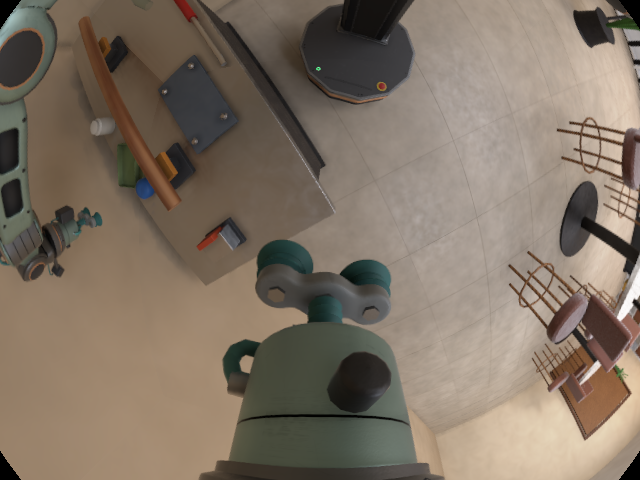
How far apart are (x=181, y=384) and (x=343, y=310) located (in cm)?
68.3

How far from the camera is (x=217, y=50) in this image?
0.386m

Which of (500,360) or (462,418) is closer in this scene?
(500,360)

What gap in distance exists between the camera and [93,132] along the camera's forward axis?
0.398m

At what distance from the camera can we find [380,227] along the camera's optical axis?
4.875 feet

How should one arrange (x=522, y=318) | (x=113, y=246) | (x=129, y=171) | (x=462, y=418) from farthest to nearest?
(x=462, y=418) > (x=522, y=318) > (x=129, y=171) > (x=113, y=246)

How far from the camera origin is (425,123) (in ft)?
3.863

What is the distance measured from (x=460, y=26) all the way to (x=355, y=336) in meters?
1.857

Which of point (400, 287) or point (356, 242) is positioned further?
point (400, 287)

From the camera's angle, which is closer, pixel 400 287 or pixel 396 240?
pixel 396 240

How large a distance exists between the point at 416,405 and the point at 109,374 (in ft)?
12.837

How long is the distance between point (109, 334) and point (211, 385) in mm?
362

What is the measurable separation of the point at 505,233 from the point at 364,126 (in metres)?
1.430

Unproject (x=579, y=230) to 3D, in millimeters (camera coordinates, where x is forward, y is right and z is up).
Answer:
(1363, 2842, 104)

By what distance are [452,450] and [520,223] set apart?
18.672 feet

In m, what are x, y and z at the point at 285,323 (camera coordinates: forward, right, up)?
(1.196, -0.188, -0.456)

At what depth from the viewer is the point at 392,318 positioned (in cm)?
184.9

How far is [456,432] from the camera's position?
357.2 centimetres

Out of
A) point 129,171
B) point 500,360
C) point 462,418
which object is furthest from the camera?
point 462,418

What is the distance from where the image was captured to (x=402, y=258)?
1.586 m

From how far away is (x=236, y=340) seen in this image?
809 mm

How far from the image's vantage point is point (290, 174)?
54.7cm

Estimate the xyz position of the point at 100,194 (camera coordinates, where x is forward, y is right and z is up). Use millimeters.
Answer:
(491, -702, 145)
